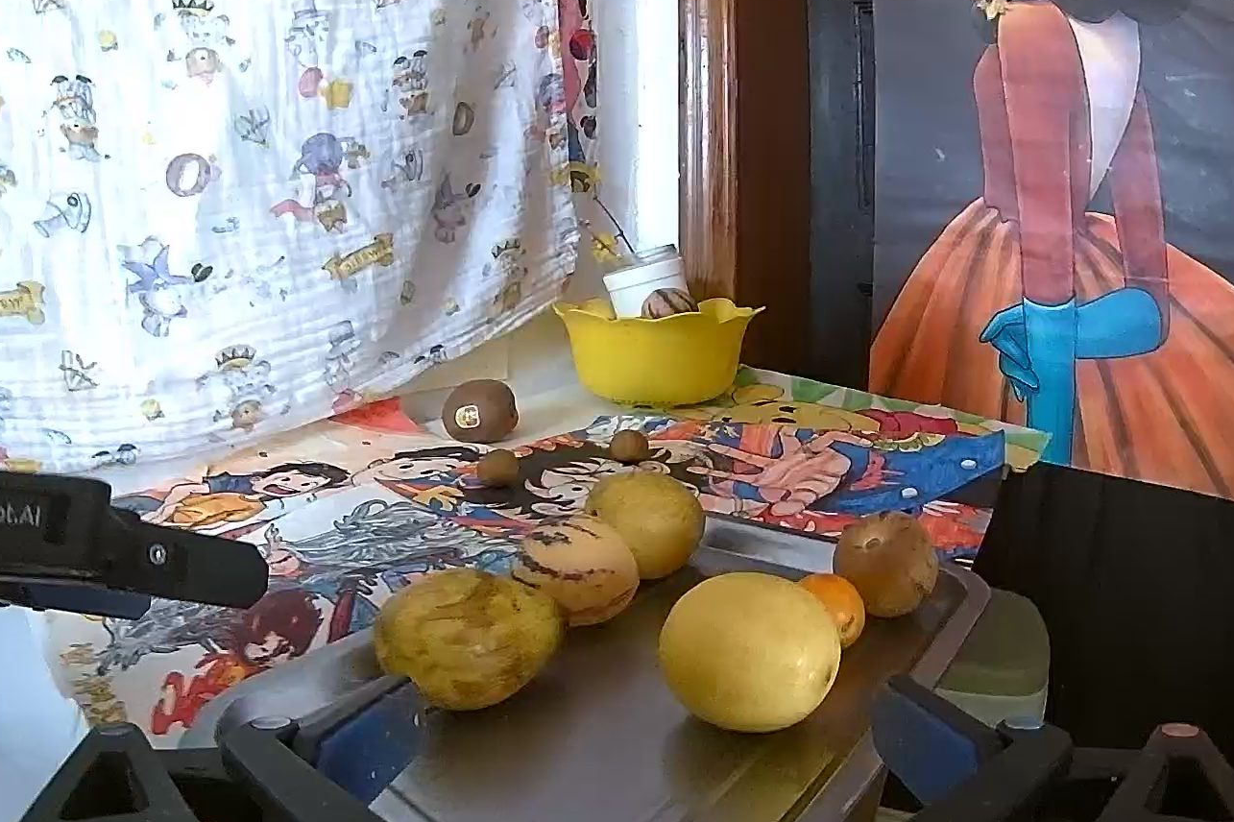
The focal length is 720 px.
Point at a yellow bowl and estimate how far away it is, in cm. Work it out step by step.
Pixel: (679, 360)
Opposite edges: (572, 352), (740, 352)
Span in the image = 740 − 572 = 168 px
Real span ≈ 16.9 cm
Distance from the camera = focal length × real span ÷ span in the image = 720 × 16.9 ÷ 168 = 72.4 cm
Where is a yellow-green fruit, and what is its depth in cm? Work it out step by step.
Pixel: (471, 638)
Opposite edges: (405, 591), (532, 678)
Span in the image = √((532 − 405)² + (678 − 591)²) = 154 px
Real span ≈ 5.4 cm
Distance from the camera = focal length × real span ÷ span in the image = 720 × 5.4 ÷ 154 = 25.2 cm
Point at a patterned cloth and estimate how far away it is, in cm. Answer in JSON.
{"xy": [220, 139], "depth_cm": 40.7}
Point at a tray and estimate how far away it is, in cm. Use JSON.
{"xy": [583, 777], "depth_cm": 22.2}
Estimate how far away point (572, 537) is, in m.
0.301
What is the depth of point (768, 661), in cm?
21.8
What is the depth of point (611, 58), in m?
0.753
